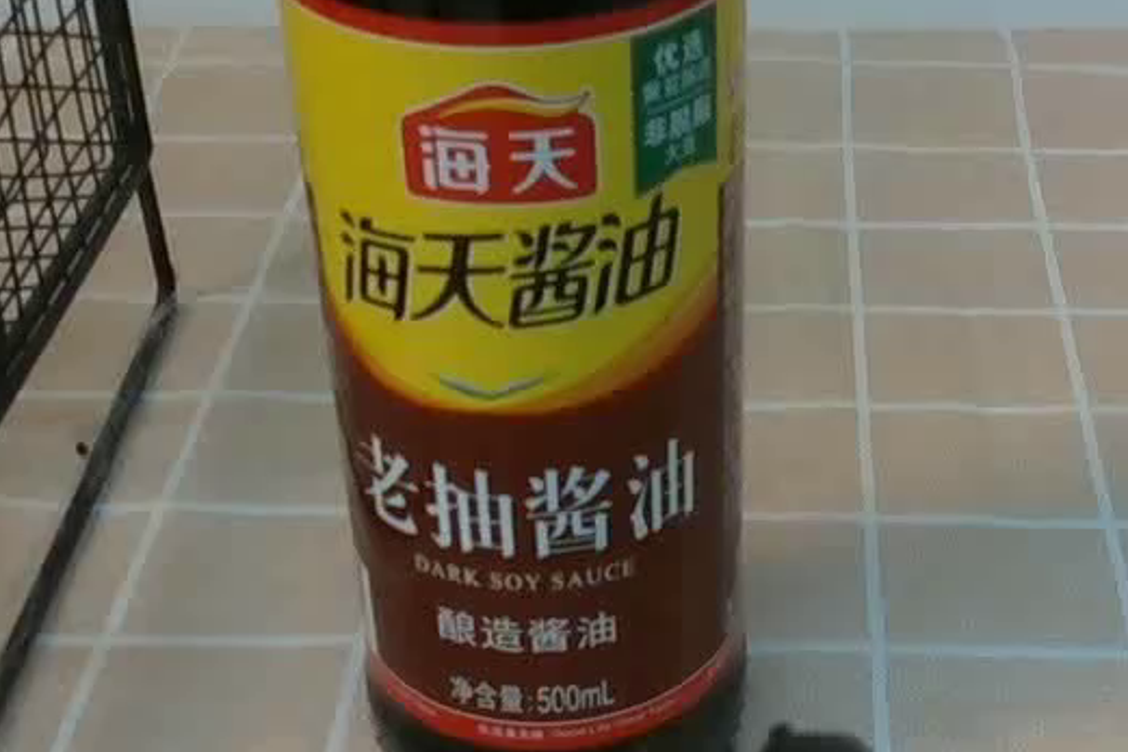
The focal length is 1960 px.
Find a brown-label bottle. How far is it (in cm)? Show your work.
Pixel: (520, 425)
Edges: (310, 208), (743, 208)
Apparent span = 743 - 310 = 433 px
True span: about 6.1 cm
Distance from the camera = focal length * true span / apparent span = 1960 * 6.1 / 433 = 27.6 cm
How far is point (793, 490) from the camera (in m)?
0.423
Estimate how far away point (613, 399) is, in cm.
28.1
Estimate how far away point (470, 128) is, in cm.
25.2
